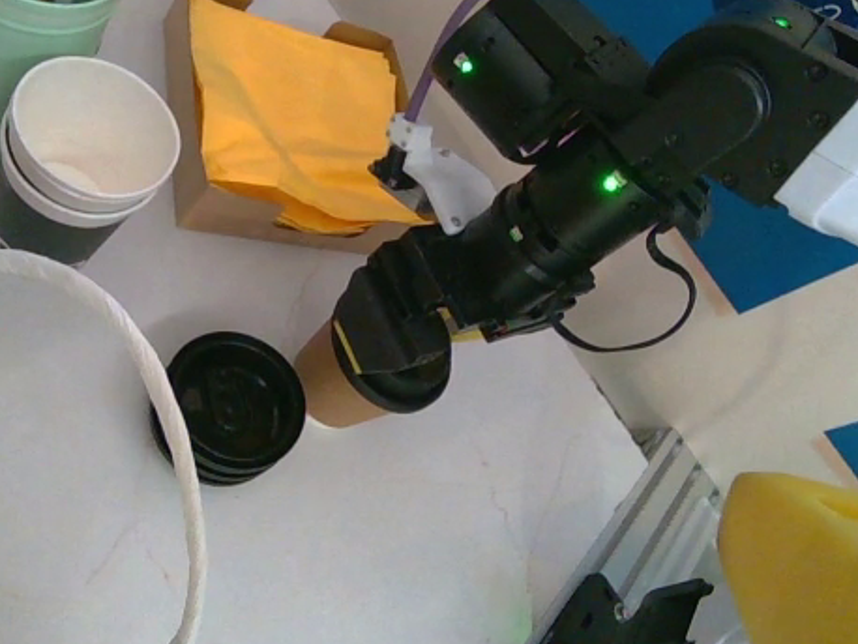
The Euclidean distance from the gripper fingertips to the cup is 36.7 centimetres.
